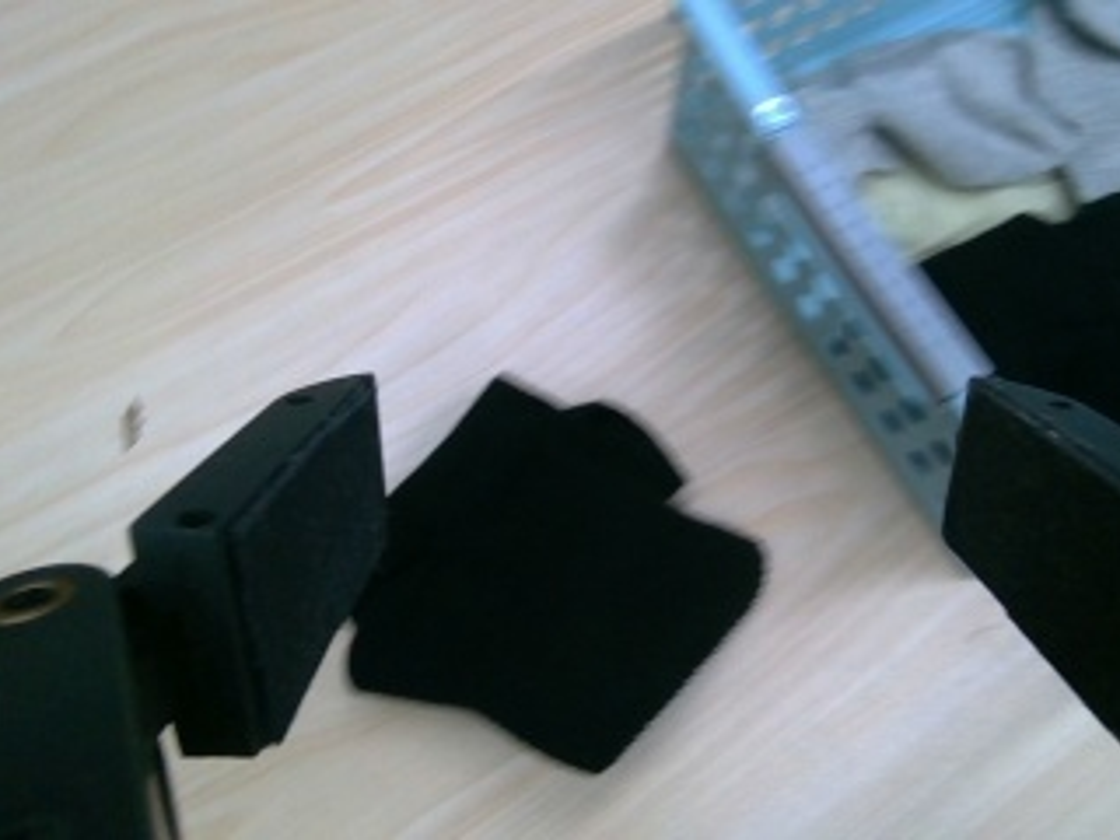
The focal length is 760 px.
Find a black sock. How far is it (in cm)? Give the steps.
Pixel: (558, 572)
Endpoints: (410, 478), (666, 701)
Span in the image = sqrt((666 - 410)^2 + (701 - 478)^2) = 340 px
Actual span: about 10.5 cm
Distance from the camera = focal length * actual span / span in the image = 760 * 10.5 / 340 = 23.5 cm
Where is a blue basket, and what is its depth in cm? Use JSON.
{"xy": [831, 218], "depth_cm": 18.8}
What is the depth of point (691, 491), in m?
0.252
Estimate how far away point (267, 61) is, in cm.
28.3
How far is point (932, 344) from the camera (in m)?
0.182
